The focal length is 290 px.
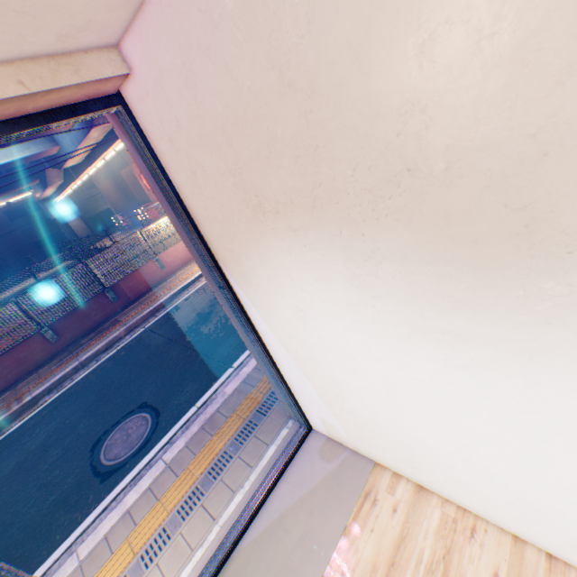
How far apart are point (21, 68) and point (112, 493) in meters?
5.72

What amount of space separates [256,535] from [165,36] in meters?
4.49

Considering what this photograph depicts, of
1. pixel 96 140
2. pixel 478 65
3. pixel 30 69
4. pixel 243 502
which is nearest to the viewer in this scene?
pixel 478 65

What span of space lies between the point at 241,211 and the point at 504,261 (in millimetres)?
1608

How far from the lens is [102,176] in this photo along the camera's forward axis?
112 feet

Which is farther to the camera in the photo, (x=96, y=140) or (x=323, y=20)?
(x=96, y=140)

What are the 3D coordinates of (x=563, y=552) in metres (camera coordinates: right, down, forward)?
(2.11, 2.02, 2.21)

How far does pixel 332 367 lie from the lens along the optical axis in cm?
269

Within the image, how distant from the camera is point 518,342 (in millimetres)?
1402

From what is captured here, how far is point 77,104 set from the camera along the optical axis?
196 cm

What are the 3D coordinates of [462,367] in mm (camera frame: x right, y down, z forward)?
(1035, 471, 1721)

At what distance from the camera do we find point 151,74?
183 cm

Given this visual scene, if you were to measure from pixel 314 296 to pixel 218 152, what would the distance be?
119cm

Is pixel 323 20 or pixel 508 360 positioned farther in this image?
pixel 508 360

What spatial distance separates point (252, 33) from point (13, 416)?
36.2 ft

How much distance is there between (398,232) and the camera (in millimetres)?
1443

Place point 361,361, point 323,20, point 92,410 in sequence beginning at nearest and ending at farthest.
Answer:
point 323,20, point 361,361, point 92,410

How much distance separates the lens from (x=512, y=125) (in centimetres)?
96

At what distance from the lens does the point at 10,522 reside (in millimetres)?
5039

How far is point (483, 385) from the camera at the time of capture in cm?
170

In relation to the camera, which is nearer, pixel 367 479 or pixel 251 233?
pixel 251 233

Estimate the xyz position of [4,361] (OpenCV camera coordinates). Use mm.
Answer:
(-9151, 2364, 9281)

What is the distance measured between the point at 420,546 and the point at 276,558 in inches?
57.0
